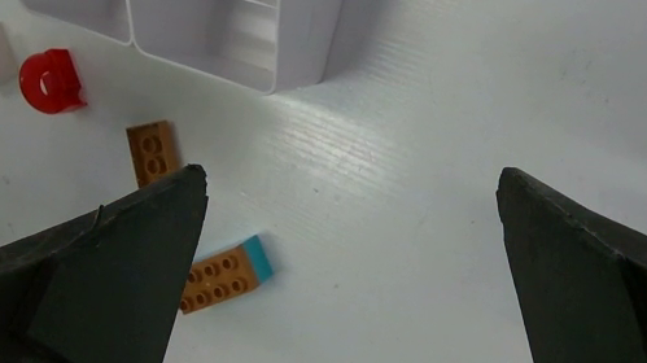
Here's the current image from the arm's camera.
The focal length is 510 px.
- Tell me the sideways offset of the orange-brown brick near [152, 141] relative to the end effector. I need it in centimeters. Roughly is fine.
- That's 16cm to the left.
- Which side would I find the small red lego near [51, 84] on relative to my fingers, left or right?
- Hmm, left.
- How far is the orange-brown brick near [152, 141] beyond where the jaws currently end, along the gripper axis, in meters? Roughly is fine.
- About 0.14m.
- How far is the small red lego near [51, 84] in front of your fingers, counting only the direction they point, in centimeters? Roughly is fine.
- Roughly 18cm ahead of the tips.
